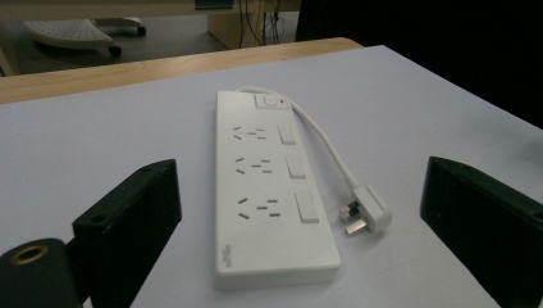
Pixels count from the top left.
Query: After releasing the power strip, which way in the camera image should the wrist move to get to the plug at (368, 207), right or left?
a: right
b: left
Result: a
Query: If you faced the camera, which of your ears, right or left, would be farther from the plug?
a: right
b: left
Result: a
